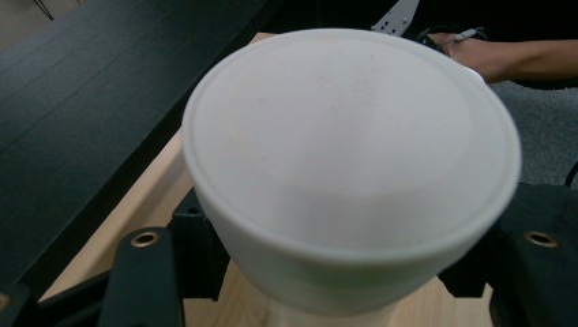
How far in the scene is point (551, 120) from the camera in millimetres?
1268

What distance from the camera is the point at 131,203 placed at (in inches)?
15.32

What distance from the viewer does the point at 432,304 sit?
267 mm

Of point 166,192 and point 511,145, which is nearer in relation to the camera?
point 511,145

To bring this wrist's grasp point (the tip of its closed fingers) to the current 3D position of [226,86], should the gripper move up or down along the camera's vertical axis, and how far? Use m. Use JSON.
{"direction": "up", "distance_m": 0.026}

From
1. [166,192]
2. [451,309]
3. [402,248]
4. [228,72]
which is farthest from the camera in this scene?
[166,192]

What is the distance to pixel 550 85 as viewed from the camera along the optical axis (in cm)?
39.0

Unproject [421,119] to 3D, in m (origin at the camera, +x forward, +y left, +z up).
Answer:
(0.067, -0.031, 0.010)

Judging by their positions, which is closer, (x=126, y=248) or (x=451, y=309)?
(x=126, y=248)

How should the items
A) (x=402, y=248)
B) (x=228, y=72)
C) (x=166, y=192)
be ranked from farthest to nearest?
(x=166, y=192) → (x=228, y=72) → (x=402, y=248)

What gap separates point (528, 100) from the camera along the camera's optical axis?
1360mm

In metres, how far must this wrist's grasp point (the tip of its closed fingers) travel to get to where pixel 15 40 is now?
1.636

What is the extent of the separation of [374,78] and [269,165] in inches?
1.47

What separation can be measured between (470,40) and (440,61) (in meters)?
0.376

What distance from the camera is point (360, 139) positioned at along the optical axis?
0.064 metres

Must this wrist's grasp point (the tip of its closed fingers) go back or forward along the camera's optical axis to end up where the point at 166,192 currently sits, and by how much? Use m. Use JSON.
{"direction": "forward", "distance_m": 0.283}

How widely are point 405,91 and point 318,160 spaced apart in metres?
0.030

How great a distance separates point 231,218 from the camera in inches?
2.14

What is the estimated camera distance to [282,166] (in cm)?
6.0

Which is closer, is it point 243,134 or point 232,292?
point 243,134

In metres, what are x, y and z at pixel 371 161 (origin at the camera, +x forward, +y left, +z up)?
(0.061, -0.017, 0.000)

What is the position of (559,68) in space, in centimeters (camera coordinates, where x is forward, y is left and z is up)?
(36.7, -34.1, 11.8)

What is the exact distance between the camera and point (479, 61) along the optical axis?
14.67 inches

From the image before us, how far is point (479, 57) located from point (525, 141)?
3.677 feet

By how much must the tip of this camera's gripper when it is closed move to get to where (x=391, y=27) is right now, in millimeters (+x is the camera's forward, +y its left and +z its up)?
(243, -116, 170)
